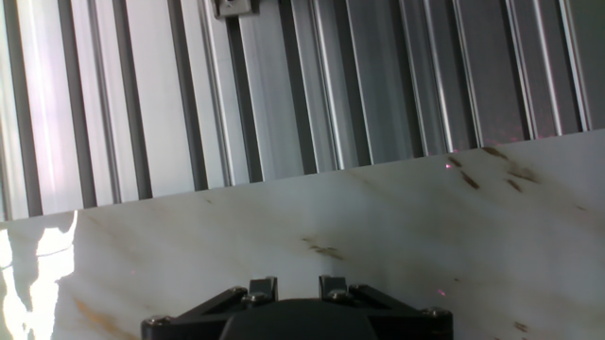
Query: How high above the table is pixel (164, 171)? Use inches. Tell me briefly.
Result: It's 0 inches up.
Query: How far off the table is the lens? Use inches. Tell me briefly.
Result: It's 12 inches up.
